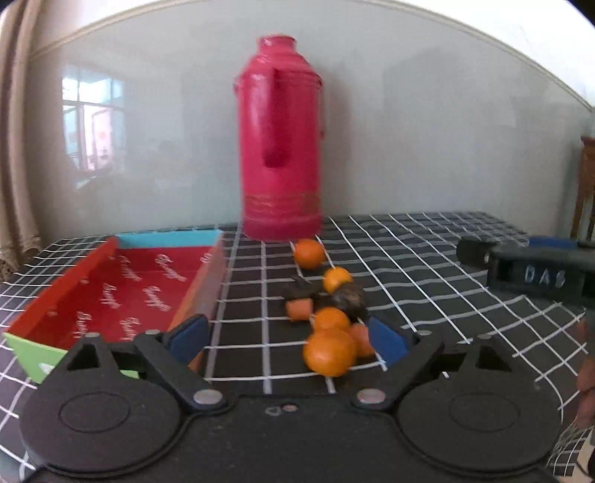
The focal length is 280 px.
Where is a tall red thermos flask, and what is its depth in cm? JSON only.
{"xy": [277, 87], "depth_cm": 36.3}
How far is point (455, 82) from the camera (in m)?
0.519
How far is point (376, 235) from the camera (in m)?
0.479
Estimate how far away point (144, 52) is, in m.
0.432
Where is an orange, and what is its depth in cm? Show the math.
Pixel: (329, 351)
Endpoints: (302, 353), (356, 353)
Size in pixels = 356 - 302 = 54 px
Actual size: about 3.9 cm
Depth = focal length * actual size / size in pixels = 280 * 3.9 / 54 = 20.2 cm
